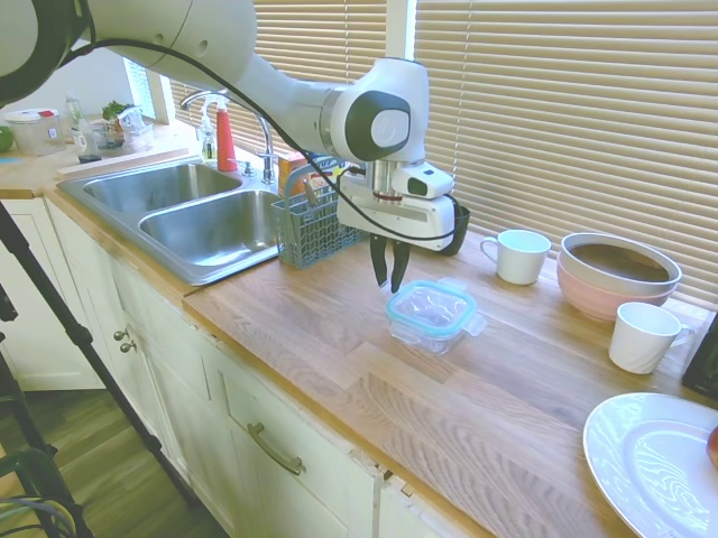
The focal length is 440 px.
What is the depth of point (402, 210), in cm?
65.8
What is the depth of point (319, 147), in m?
0.58
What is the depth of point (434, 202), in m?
0.61
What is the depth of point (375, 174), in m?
0.63
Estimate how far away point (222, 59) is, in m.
0.37
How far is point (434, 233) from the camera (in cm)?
63.2
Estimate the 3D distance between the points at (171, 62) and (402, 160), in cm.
33.2
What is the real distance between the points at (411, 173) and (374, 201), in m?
0.09
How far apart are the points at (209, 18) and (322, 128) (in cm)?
21.6
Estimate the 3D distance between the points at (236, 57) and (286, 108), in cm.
19.8
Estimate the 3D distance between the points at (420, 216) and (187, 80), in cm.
36.3
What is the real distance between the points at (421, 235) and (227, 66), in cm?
36.1
